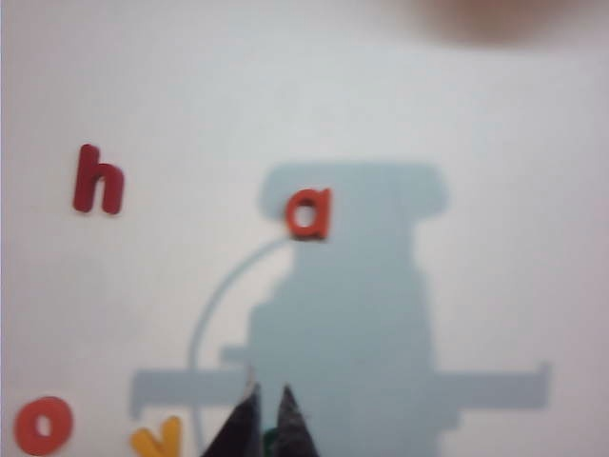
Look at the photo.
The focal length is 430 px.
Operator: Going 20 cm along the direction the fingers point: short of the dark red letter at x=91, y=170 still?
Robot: No.
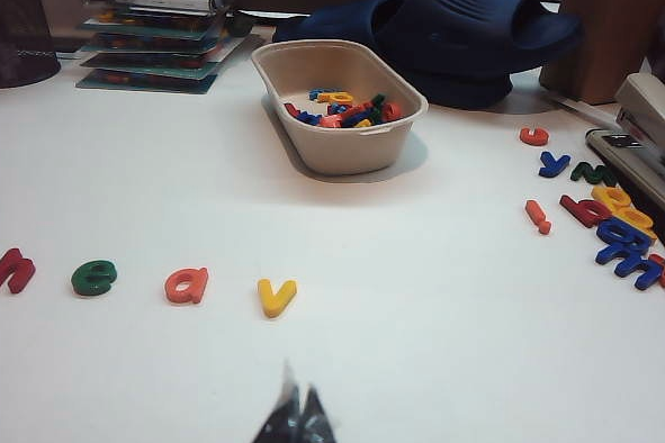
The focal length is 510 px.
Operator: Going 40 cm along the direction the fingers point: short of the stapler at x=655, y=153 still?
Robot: No.
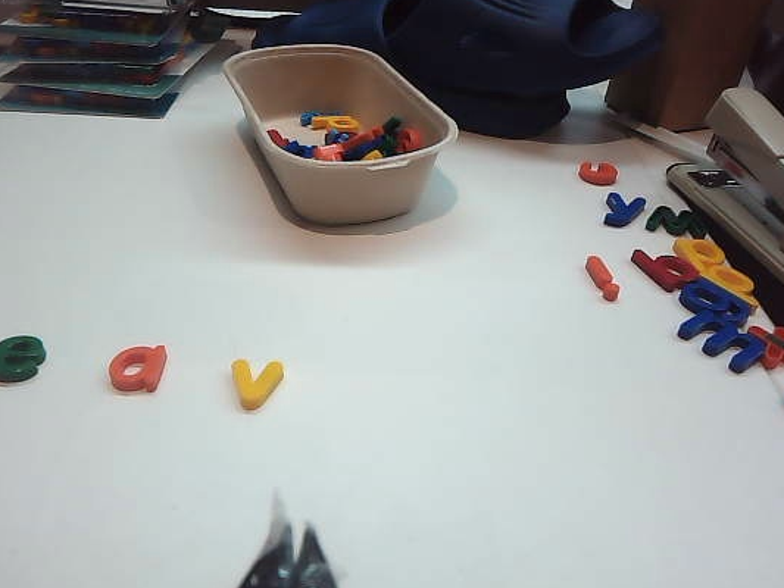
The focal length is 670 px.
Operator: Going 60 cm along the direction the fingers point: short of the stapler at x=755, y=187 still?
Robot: No.
